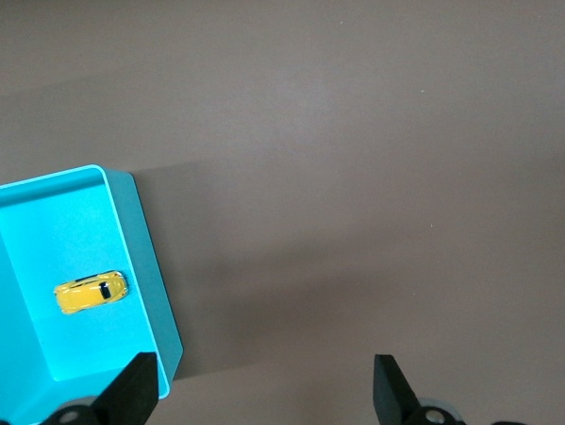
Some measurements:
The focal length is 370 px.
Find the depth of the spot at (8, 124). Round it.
0.54 metres or so.
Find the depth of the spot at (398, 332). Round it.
0.57 metres or so.
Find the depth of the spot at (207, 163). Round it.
0.54 metres or so.
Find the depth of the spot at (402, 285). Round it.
0.56 metres or so.
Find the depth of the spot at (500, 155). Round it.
0.54 metres or so.
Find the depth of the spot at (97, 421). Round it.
0.10 metres or so.
